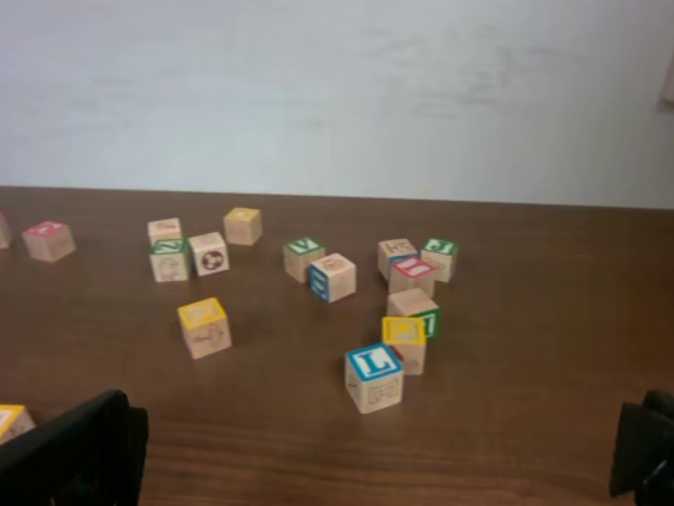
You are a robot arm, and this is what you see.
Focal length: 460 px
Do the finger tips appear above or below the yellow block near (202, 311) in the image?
Below.
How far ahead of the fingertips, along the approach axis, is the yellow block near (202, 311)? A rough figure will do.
9 in.
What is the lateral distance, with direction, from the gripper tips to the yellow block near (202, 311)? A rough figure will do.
Left by 5 in.
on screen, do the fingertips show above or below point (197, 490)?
Above.
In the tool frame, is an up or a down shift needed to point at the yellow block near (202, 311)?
Down.
